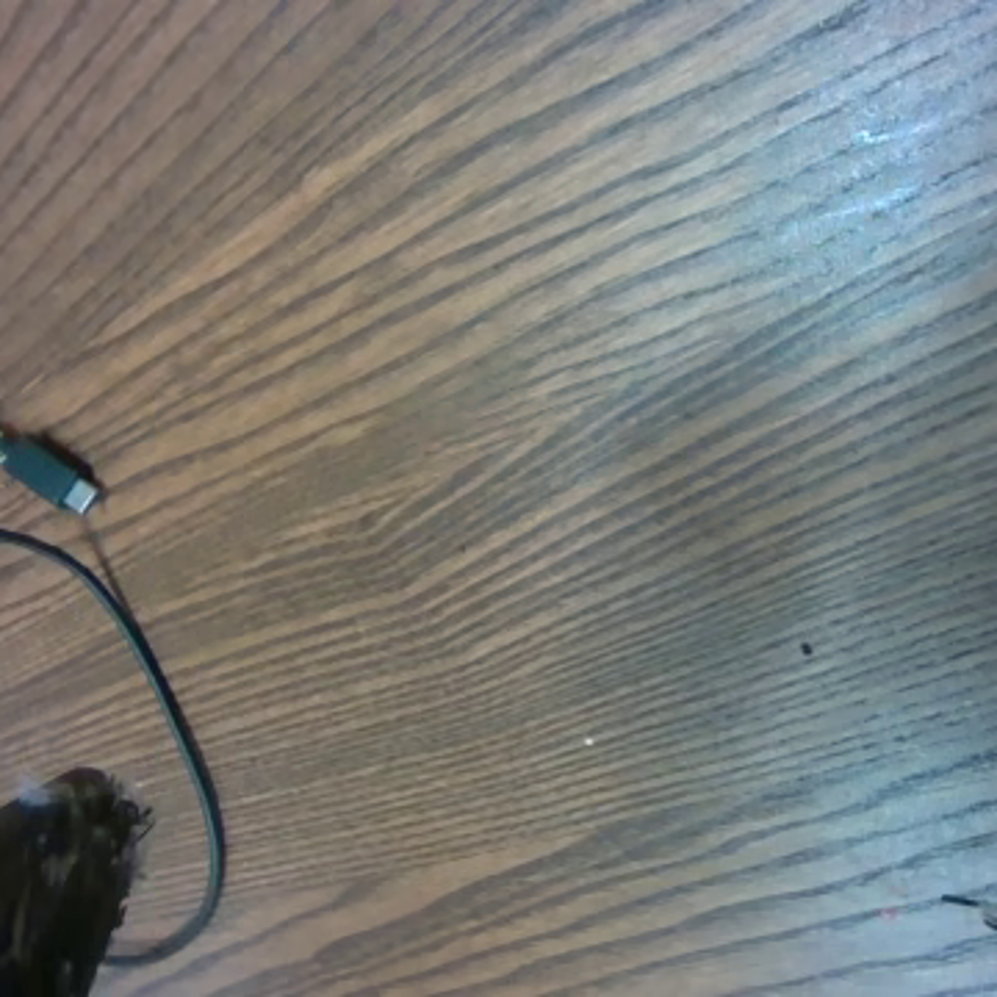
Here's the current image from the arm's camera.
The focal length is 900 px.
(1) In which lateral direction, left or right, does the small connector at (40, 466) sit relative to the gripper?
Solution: Pretty sure it's left.
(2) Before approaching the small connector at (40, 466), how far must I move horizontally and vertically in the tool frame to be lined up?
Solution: Go 6.1 inches left and 1.0 inches down.
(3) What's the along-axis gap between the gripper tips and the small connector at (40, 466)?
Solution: Approx. 6.2 inches.
